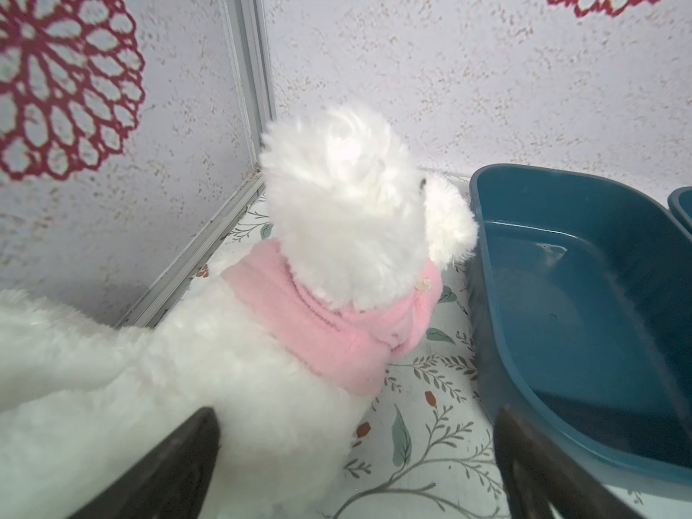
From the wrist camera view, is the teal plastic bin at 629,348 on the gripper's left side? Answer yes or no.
no
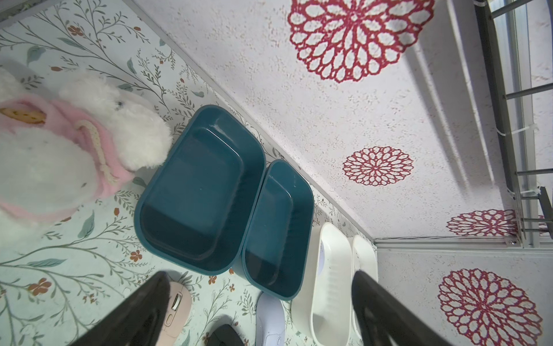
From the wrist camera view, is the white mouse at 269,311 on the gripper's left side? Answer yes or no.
no
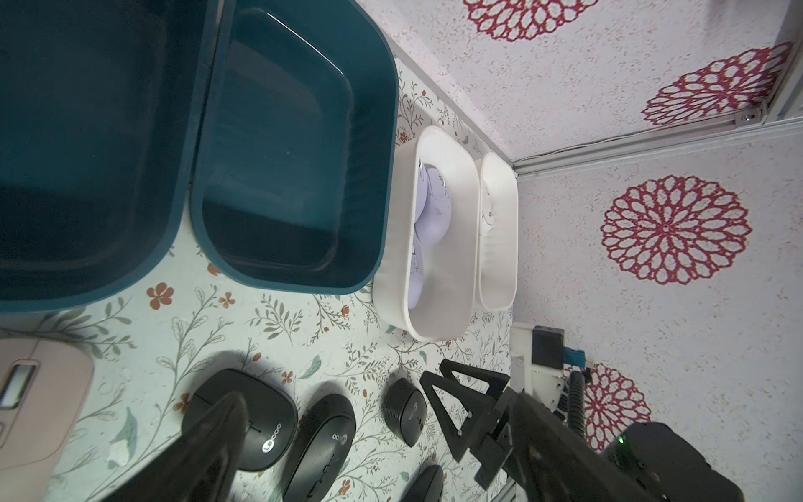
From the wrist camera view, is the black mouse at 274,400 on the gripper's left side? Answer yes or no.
yes
